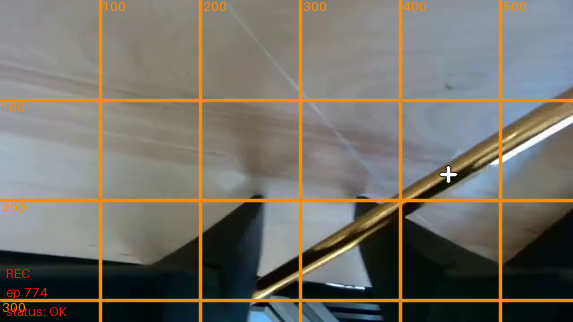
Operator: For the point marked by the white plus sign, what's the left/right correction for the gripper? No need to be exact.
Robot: 34 millimeters to the right
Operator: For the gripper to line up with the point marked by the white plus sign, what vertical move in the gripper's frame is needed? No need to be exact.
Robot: 24 millimeters up
